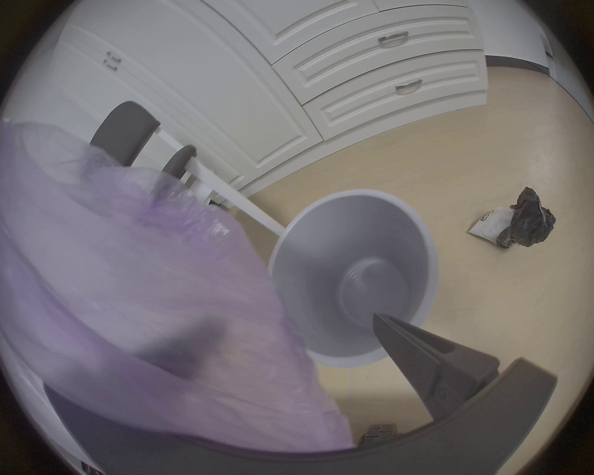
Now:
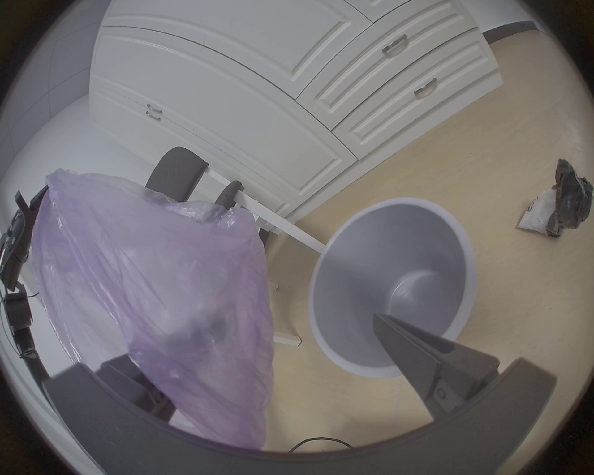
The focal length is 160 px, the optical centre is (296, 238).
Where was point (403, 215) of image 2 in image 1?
[369, 206]
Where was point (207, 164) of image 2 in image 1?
[158, 123]
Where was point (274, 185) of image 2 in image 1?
[230, 154]
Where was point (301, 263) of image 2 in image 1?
[253, 241]
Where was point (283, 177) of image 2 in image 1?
[241, 147]
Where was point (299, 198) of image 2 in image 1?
[256, 171]
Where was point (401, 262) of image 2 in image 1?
[357, 249]
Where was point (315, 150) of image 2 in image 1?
[281, 123]
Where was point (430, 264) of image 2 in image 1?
[383, 253]
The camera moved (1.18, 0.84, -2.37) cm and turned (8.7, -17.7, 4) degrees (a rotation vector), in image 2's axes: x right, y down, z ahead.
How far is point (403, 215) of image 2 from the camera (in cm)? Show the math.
In image 1: (369, 206)
Lens distortion: too large to triangulate
Depth by eye ≈ 20.8 cm
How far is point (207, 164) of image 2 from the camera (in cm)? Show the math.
In image 1: (158, 123)
Lens distortion: too large to triangulate
Depth by eye ≈ 57.1 cm
